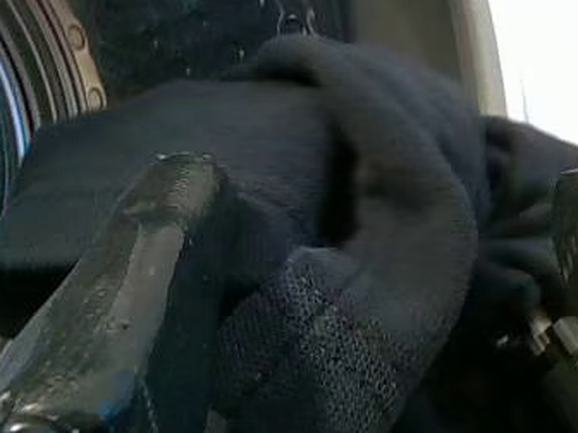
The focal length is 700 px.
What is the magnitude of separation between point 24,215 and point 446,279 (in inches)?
2.96

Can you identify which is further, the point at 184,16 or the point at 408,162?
the point at 184,16

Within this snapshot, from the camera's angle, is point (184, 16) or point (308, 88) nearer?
point (308, 88)

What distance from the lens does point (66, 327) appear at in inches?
2.59

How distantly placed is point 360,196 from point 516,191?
1.86 inches

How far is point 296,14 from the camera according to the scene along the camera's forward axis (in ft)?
1.413

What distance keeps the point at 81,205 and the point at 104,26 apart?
0.508m

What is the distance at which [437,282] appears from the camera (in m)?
0.113

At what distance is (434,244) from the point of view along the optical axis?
0.116 meters

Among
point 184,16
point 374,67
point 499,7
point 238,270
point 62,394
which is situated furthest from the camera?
point 184,16

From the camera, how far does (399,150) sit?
0.124 metres

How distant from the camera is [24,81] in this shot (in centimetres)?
64.5

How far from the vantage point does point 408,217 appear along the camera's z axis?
0.388ft

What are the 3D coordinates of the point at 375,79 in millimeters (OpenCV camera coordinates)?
(17, -26, 132)

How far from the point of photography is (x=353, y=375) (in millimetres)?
104

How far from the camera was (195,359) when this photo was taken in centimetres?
7.8

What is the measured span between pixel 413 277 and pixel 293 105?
43 mm

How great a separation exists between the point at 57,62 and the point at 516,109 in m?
0.472

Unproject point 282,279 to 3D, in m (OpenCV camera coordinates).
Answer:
(-0.001, 0.009, 0.105)

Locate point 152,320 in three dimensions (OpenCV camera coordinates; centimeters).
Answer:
(-1.3, 0.9, 6.7)

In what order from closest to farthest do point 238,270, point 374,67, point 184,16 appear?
1. point 238,270
2. point 374,67
3. point 184,16

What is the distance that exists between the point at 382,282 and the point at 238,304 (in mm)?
23

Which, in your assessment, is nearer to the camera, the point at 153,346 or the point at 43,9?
the point at 153,346
